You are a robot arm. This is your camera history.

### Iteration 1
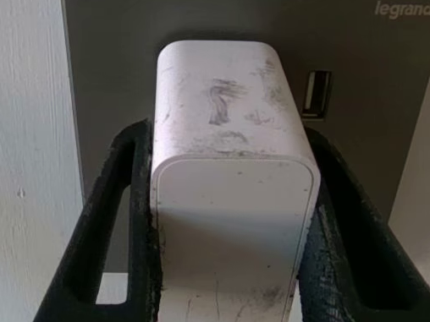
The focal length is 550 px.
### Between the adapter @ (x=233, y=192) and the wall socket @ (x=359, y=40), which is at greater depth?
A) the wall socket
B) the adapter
A

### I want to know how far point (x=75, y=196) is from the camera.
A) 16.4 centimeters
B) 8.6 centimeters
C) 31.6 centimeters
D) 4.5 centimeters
A

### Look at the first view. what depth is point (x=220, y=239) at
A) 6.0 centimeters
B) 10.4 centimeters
B


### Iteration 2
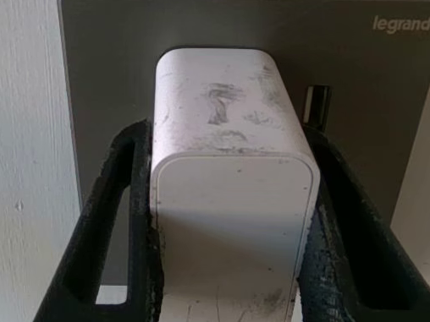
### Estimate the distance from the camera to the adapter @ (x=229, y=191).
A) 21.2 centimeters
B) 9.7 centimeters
B

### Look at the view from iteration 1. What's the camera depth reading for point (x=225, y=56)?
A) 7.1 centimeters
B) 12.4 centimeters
B

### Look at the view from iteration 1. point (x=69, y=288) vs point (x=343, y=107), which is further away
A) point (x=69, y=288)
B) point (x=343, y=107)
B

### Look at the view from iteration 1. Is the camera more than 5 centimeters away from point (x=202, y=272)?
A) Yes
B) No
A

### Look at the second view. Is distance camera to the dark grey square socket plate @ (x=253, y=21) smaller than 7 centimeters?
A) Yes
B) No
B

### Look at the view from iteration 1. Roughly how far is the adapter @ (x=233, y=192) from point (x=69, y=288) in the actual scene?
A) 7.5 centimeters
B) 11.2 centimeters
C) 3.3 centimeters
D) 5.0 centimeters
C

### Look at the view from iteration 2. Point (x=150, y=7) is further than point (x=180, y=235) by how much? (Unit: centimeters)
2.4 centimeters

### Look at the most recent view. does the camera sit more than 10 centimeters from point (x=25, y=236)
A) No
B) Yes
B

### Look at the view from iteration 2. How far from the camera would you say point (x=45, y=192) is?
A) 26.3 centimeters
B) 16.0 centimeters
B

